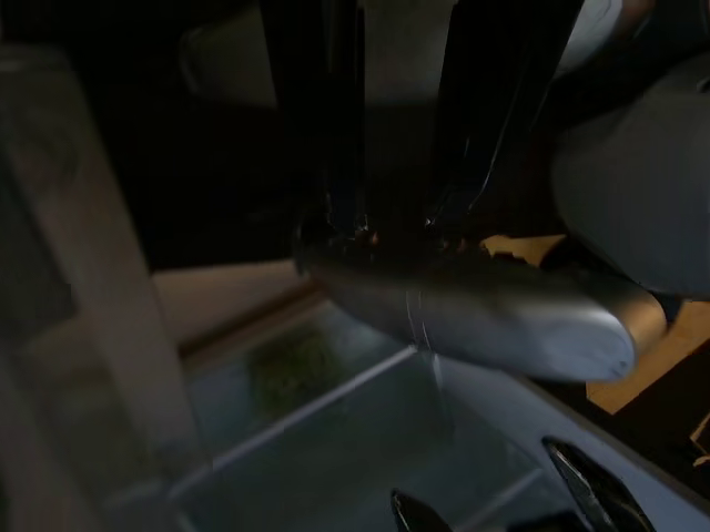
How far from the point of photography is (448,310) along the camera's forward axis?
361mm

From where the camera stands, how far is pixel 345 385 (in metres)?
0.668

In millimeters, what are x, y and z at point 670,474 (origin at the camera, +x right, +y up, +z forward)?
(292, -189, 408)

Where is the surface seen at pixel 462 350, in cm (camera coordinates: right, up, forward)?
(8.7, -6.5, 36.6)

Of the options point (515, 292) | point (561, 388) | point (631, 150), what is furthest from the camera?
point (561, 388)

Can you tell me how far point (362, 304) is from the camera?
43.2 centimetres

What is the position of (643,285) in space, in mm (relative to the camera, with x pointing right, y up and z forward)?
(188, -8, 287)

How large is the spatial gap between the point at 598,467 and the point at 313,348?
62.5 centimetres

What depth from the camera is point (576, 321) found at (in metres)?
0.305

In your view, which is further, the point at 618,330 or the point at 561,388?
the point at 561,388

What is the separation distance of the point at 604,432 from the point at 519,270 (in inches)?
9.54

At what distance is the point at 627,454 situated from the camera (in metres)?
0.435

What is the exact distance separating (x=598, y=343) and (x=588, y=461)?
140 millimetres

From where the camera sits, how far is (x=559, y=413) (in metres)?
0.494

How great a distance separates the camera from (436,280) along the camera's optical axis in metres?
0.371

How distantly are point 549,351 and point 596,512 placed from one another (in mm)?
151

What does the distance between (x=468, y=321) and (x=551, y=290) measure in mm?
67

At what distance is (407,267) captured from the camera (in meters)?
0.394

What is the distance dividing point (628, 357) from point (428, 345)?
15.3 centimetres

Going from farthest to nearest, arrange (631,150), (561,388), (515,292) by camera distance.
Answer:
1. (561,388)
2. (515,292)
3. (631,150)

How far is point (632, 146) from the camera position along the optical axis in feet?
0.780

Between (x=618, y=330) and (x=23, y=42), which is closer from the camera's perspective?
(x=618, y=330)

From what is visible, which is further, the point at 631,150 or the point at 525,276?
the point at 525,276
